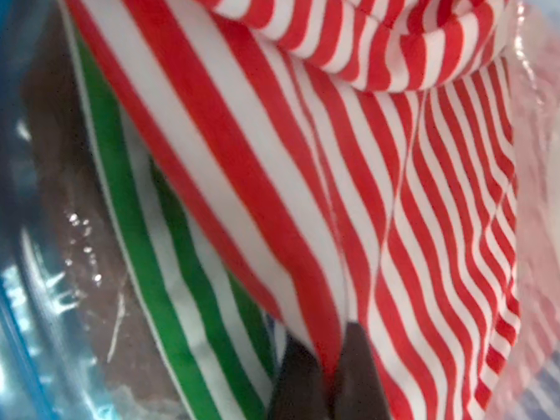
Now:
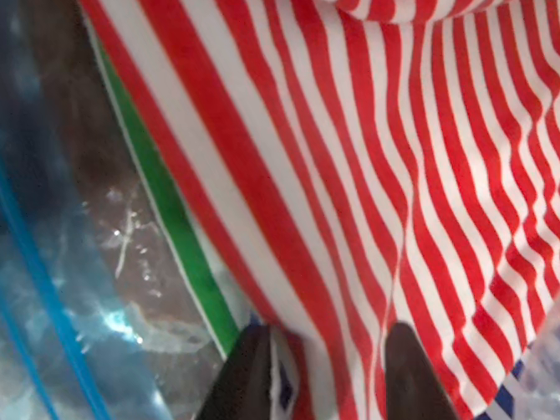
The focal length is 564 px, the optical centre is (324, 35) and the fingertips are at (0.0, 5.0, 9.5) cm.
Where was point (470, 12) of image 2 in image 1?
[451, 80]
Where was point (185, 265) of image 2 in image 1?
[165, 344]
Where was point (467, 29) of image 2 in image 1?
[450, 96]
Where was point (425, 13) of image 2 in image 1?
[417, 82]
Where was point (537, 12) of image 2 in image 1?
[504, 78]
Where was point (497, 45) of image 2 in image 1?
[478, 110]
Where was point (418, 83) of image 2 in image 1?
[418, 147]
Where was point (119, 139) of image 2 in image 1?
[109, 232]
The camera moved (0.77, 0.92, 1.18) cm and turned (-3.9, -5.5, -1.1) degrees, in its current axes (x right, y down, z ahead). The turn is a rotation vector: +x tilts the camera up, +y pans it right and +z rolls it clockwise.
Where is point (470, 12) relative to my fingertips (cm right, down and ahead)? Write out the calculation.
Same point in image 1: (451, 80)
Lens distortion: small, but non-square pixels can throw off triangulation
Depth by eye ~ 15.9 cm
Right of the camera = (x - centre x) * depth / focal length = (470 - 324) * 15.9 / 564 = 4.1 cm
Down from the camera = (y - centre y) * depth / focal length = (12 - 35) * 15.9 / 564 = -0.6 cm
From the fingertips = (right, down, depth) - fingertips = (4.1, -0.6, 15.9) - (0.0, 5.0, 9.5) = (4.1, -5.6, 6.4) cm
If I closed now, would that point be between the fingertips? no
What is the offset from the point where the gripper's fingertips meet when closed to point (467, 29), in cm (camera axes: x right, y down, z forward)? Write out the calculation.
Same point in image 1: (450, 96)
Lens distortion: small, but non-square pixels can throw off triangulation
Depth by eye ~ 16.2 cm
Right of the camera = (x - centre x) * depth / focal length = (467 - 324) * 16.2 / 564 = 4.1 cm
Down from the camera = (y - centre y) * depth / focal length = (29 - 35) * 16.2 / 564 = -0.2 cm
From the fingertips = (right, down, depth) - fingertips = (4.1, -0.2, 16.2) - (0.0, 5.0, 9.5) = (4.1, -5.2, 6.7) cm
If I closed now, would that point be between the fingertips? no
